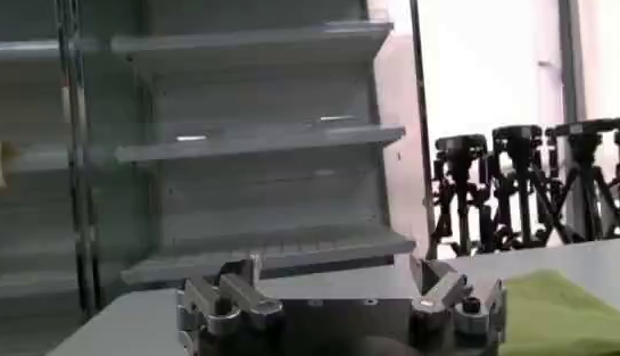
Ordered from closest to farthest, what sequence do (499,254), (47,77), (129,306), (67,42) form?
(129,306) < (499,254) < (67,42) < (47,77)

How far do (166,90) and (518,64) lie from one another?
1657 millimetres

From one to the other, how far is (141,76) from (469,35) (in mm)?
1494

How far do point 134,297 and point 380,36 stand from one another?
103.1 centimetres

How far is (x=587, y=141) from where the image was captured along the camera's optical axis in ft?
4.666

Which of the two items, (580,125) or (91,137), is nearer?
(91,137)

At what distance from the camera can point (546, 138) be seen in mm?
1602

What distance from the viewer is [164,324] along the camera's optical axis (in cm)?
54.3

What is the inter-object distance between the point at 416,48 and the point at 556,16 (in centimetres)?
129.0

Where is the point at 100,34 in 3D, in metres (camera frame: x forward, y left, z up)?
(1.124, 0.632, 0.433)

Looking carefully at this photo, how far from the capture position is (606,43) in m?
1.871

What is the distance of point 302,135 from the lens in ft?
3.875

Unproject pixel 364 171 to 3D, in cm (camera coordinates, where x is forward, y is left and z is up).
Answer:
(153.8, -22.3, 2.8)

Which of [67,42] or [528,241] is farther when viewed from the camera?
[528,241]

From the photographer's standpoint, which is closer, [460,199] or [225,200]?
[460,199]

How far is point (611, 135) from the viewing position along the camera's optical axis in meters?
1.796

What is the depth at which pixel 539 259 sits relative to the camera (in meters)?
0.687

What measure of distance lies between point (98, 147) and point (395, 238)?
948mm

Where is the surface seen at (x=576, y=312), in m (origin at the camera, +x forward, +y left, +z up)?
(0.426, -0.305, -0.154)

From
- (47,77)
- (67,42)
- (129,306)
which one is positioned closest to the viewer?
(129,306)

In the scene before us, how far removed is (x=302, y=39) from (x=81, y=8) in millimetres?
625

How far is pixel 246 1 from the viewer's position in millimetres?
1524

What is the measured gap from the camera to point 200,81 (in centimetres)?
150.7
